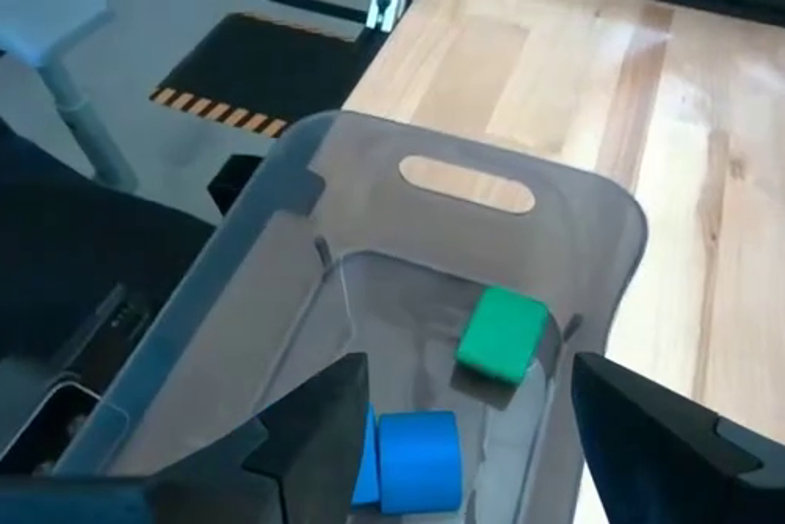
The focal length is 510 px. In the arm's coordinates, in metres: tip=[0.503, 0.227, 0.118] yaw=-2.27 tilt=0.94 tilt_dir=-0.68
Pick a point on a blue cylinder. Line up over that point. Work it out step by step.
Blue cylinder: at (417, 433)
Going straight down, the gripper lands at: (462, 471)
Gap right in the image ~ -0.017 m
Gap up in the image ~ 0.013 m
Image right, in the arm's axes = (cos(yaw), sin(yaw)) = (cos(-2.27), sin(-2.27)) = (-0.644, -0.765)
Image up, in the arm's axes = (-sin(yaw), cos(yaw)) = (0.765, -0.644)
Move = gap right * image right + gap up * image up = -0.017 * (-0.644, -0.765) + 0.013 * (0.765, -0.644) = (0.021, 0.005) m
Goal = tip + move = (0.503, 0.227) + (0.021, 0.005) = (0.524, 0.232) m
Length of the move = sqrt(0.021**2 + 0.005**2) = 0.022 m
Already lined up (within 0.02 m)? 0.022 >= 0.02, so no
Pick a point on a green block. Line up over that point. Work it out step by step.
Green block: at (502, 336)
Going straight down, the gripper lands at: (462, 471)
Gap right in the image ~ 0.018 m
Gap up in the image ~ 0.054 m
Image right, in the arm's axes = (cos(yaw), sin(yaw)) = (cos(-2.27), sin(-2.27)) = (-0.644, -0.765)
Image up, in the arm's axes = (-sin(yaw), cos(yaw)) = (0.765, -0.644)
Move = gap right * image right + gap up * image up = 0.018 * (-0.644, -0.765) + 0.054 * (0.765, -0.644) = (0.030, -0.049) m
Goal = tip + move = (0.503, 0.227) + (0.030, -0.049) = (0.533, 0.178) m
Length of the move = sqrt(0.030**2 + (-0.049)**2) = 0.057 m
Already lined up (within 0.02 m)? 0.057 >= 0.02, so no
